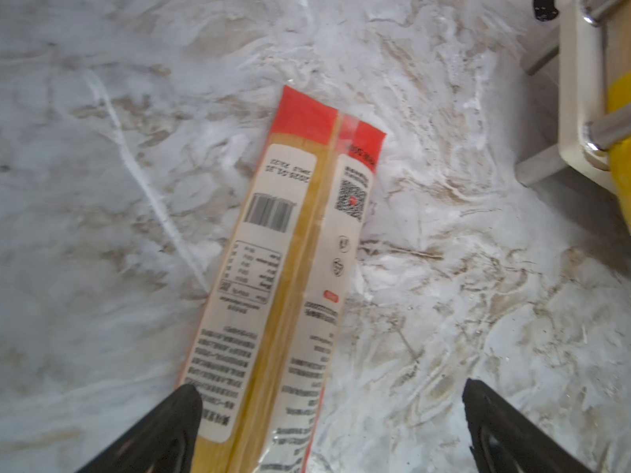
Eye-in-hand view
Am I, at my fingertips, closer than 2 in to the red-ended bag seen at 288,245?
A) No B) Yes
A)
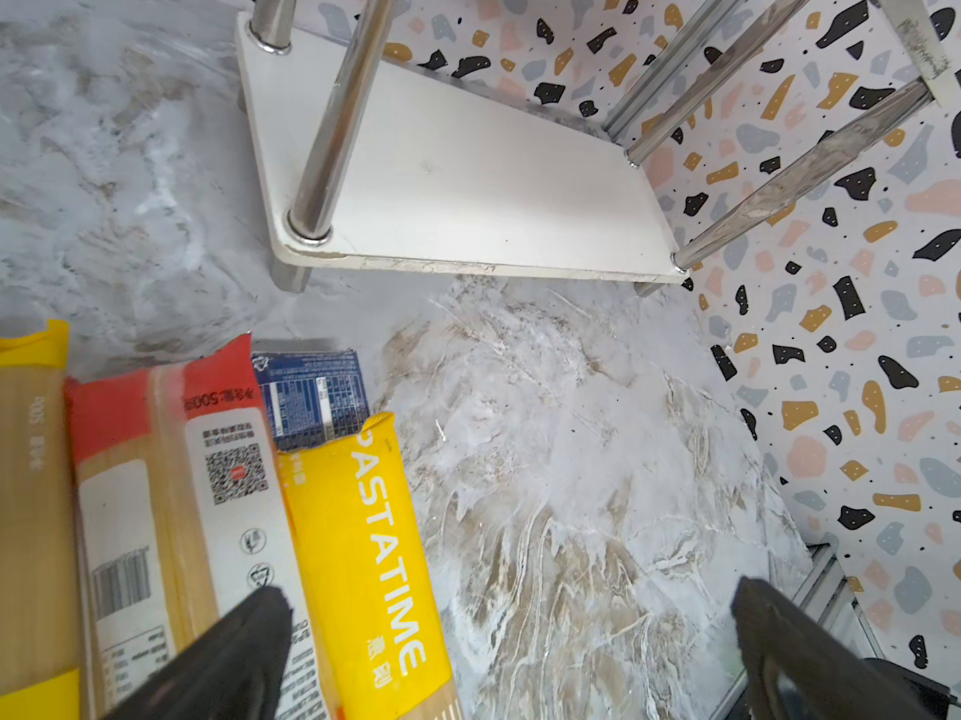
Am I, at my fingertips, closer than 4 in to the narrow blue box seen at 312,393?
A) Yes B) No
B)
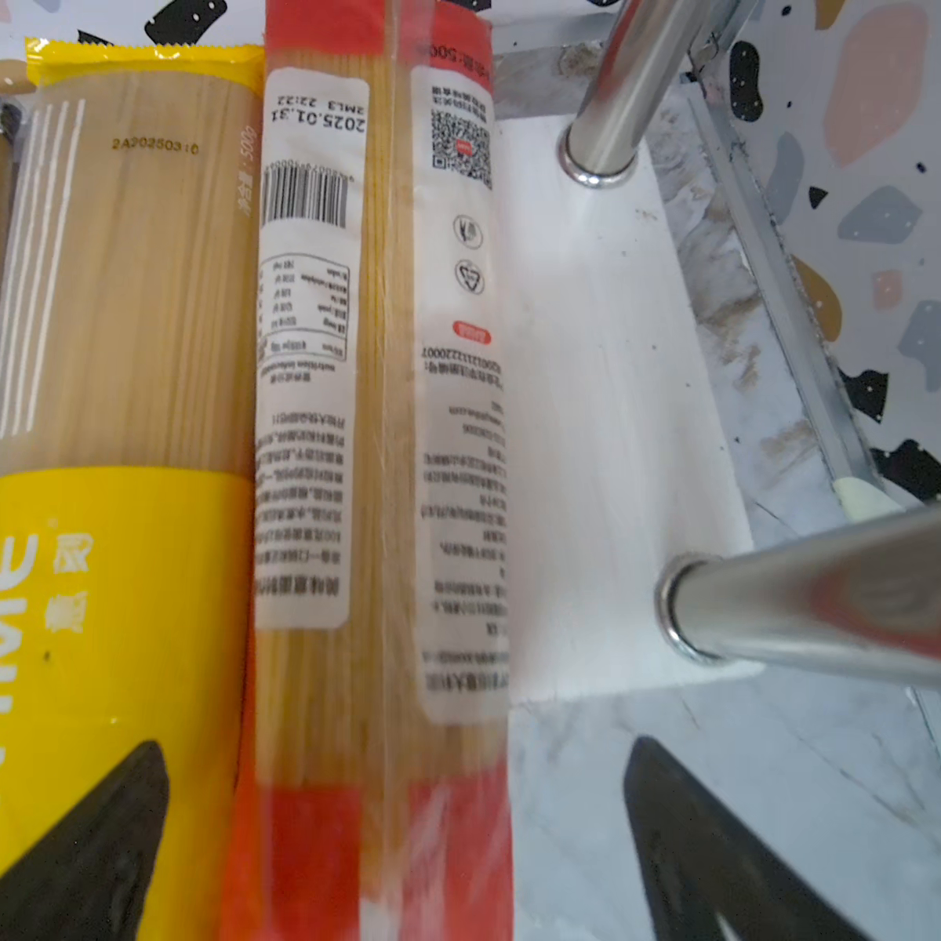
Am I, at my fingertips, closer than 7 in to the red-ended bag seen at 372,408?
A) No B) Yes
B)
